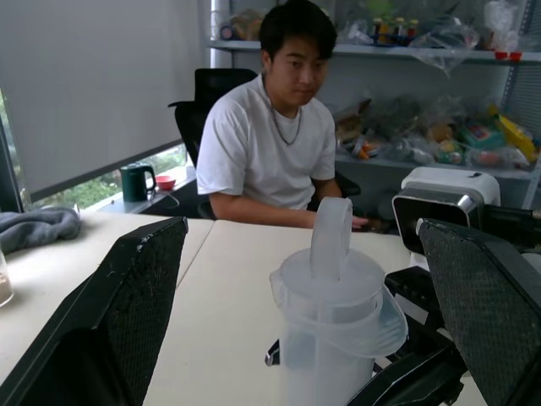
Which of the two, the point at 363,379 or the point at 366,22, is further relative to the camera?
the point at 366,22

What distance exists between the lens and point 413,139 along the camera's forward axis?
5.020 ft

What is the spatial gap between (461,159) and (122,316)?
170.3cm

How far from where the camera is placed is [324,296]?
0.374ft

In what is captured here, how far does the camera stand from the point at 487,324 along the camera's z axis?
0.236 ft

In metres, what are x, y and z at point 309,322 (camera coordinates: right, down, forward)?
(0.014, 0.041, 0.116)

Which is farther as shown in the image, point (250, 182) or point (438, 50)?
point (438, 50)

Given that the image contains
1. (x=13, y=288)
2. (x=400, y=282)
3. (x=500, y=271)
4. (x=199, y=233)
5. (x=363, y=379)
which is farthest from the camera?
(x=199, y=233)

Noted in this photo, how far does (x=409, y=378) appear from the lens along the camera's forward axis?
0.441 ft

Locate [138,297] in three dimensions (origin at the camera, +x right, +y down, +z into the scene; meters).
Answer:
(-0.028, 0.020, 0.070)

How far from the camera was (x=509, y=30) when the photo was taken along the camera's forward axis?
1239mm

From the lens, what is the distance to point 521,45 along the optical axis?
1272mm

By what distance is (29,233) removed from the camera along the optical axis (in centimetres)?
53.9

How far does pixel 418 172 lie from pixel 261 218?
0.690 meters

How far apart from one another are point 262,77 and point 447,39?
0.882 metres

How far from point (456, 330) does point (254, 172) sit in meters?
0.830

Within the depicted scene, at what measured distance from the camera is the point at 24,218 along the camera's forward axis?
55.5 cm
